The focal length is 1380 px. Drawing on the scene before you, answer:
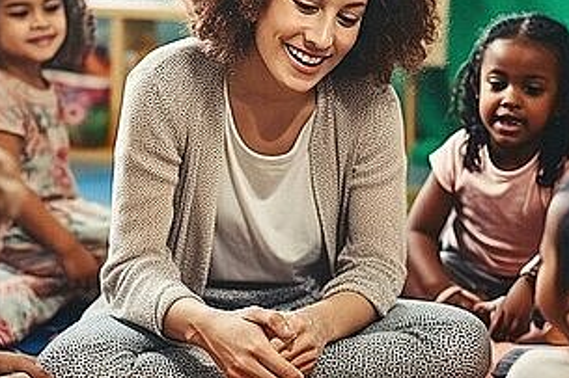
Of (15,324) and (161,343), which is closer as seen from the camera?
(161,343)

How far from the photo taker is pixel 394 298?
1.98 metres

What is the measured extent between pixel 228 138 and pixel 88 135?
7.26 feet

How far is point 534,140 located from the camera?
2.34 m

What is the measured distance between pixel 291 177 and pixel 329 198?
0.20 feet

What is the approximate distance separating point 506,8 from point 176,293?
201 cm

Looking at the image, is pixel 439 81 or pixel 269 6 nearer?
pixel 269 6

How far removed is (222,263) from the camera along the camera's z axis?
1.99 m

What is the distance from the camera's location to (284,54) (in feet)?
6.10

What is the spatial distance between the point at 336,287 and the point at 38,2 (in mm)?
938

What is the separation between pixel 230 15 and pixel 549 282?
772mm

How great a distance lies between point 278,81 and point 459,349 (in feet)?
1.48

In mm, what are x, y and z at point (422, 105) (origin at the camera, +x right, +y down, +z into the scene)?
(378, -230, 3774)

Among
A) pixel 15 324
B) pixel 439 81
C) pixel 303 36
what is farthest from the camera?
pixel 439 81

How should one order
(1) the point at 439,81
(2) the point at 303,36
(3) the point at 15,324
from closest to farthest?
(2) the point at 303,36 < (3) the point at 15,324 < (1) the point at 439,81

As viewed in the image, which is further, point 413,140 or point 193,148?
point 413,140

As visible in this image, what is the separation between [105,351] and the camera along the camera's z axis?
6.00 ft

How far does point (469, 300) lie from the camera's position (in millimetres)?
2303

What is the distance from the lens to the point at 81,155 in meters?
4.05

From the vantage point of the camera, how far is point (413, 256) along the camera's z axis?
7.92 feet

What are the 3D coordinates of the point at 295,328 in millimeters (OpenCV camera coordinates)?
(14, 178, 1757)

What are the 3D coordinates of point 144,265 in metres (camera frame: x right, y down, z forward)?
(-0.19, 0.10, 1.85)

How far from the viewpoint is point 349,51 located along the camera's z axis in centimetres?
197
